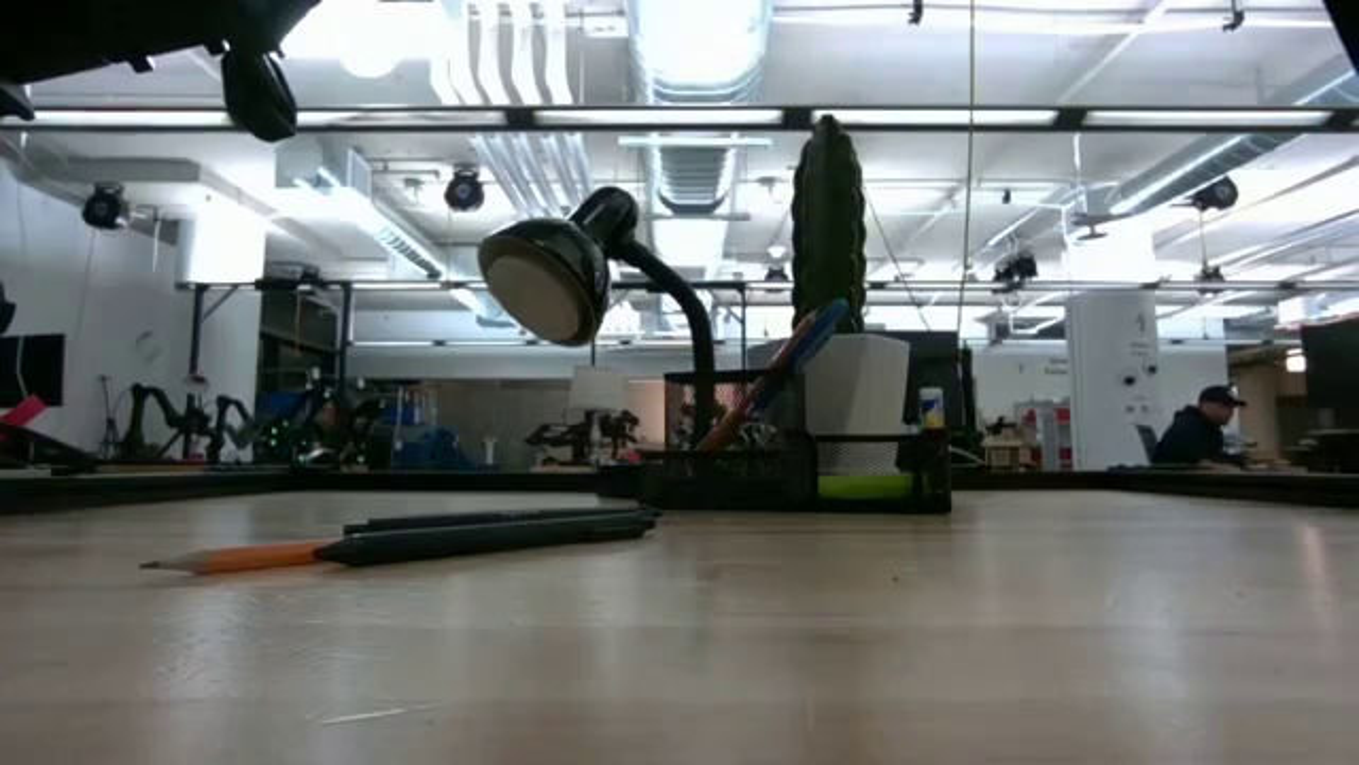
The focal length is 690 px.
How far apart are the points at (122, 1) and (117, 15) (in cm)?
0.9
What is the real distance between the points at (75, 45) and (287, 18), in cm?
11.2
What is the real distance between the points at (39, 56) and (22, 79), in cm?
2.4
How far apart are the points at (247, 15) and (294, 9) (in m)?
0.028
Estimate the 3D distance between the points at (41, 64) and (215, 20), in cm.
9.6
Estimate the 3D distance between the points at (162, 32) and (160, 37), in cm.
0.3
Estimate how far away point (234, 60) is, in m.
0.471
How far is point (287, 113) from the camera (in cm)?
47.8
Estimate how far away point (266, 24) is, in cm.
42.6
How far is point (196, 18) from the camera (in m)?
0.407
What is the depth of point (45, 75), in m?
0.404
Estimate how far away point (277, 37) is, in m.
0.436
